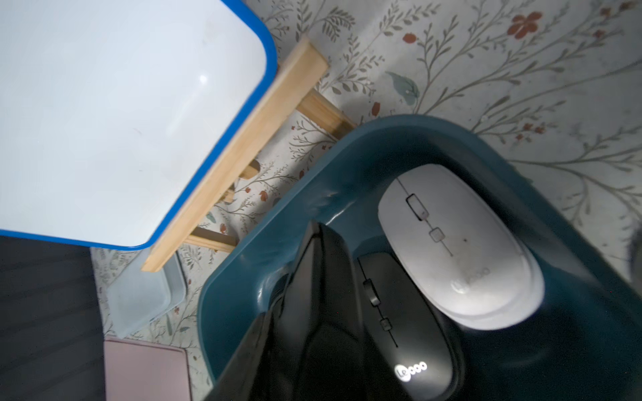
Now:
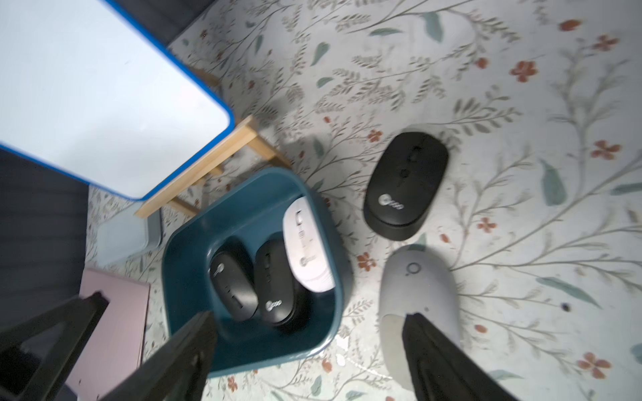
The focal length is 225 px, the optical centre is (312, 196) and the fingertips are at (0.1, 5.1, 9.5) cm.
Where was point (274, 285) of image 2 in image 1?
[401, 336]
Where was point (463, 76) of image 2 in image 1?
out of view
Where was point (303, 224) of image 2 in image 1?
[433, 215]
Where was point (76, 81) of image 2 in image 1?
out of view
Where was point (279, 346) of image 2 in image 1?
out of view
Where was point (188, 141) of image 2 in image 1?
[206, 112]
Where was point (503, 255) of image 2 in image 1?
out of view
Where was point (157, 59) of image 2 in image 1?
out of view
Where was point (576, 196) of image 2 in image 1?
out of view
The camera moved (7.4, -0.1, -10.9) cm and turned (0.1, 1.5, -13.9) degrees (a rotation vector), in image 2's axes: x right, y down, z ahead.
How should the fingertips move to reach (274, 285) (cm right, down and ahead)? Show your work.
Same point in image 1: (401, 336)
Lens distortion: small
Without the rotation = (401, 336) rotated by (-0.1, -1.5, 13.9) degrees = (359, 352)
Shift in x = 359 − 274 = 85 px
Pixels from centre = 359 − 312 = 47 px
Depth = (focal length × move right − pixels from centre × move ahead) / shift = (225 × 7.4 − 47 × (-10.9)) / 85 = (1665 − (-512.3)) / 85 = 2177.3 / 85 = 25.6 cm
Right of the camera ≈ -4.3 cm
Down from the camera ≈ 9.4 cm
From the fingertips = (right, down, depth) − fingertips = (-4.3, 9.4, 25.6) − (0.1, 5.1, 9.5) = (-4.4, 4.3, 16.1) cm
Would the fingertips close on that exact spot? no
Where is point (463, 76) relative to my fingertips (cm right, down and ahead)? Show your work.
Same point in image 1: out of view, so can't triangulate
Depth ≈ 21.1 cm
Right of the camera ≈ 14.3 cm
Down from the camera ≈ -10.6 cm
From the fingertips = (right, down, depth) − fingertips = (14.3, -10.6, 21.1) − (0.1, 5.1, 9.5) = (14.2, -15.7, 11.6) cm
Would the fingertips close on that exact spot? no
